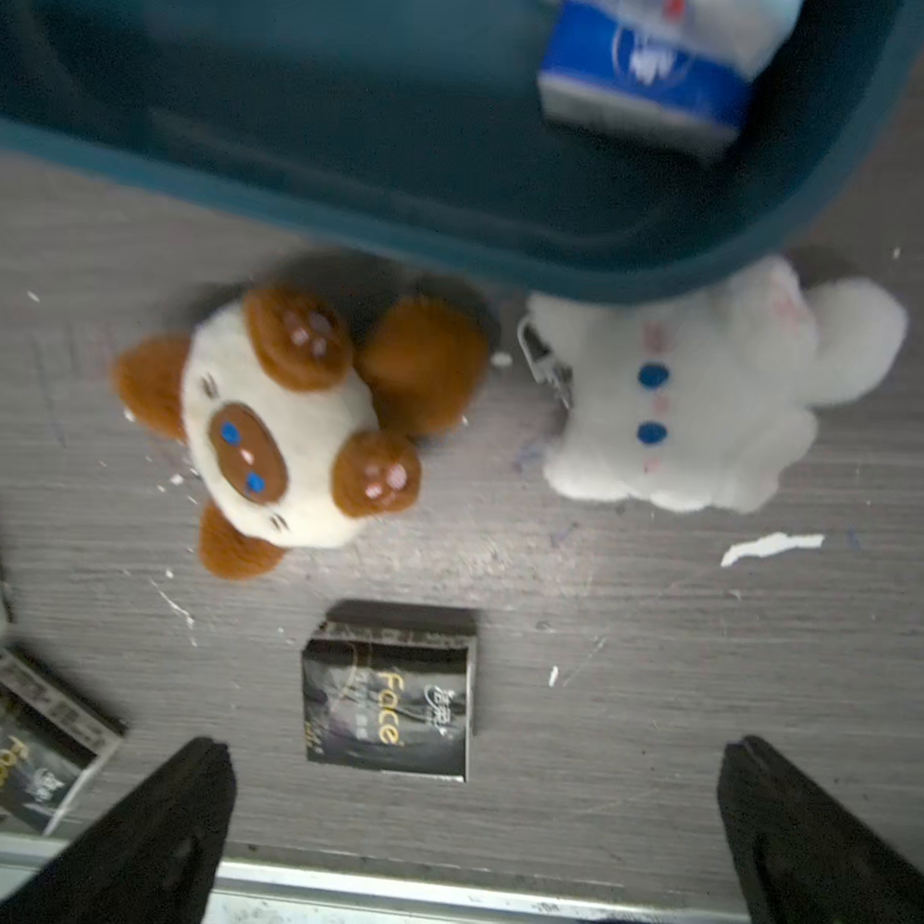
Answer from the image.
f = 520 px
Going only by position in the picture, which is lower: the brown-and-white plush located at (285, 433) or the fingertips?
In the picture, the fingertips appear lower than the brown-and-white plush located at (285, 433).

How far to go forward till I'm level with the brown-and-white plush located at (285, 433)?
77 millimeters in the pointing direction.

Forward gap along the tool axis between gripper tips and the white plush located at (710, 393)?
61 millimeters ahead.

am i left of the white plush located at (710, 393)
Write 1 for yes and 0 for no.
1

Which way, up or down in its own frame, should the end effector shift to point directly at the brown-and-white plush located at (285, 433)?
The gripper should go up.

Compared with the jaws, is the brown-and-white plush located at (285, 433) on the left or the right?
Hmm, left.

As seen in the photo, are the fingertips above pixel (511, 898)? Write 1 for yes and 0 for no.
1.

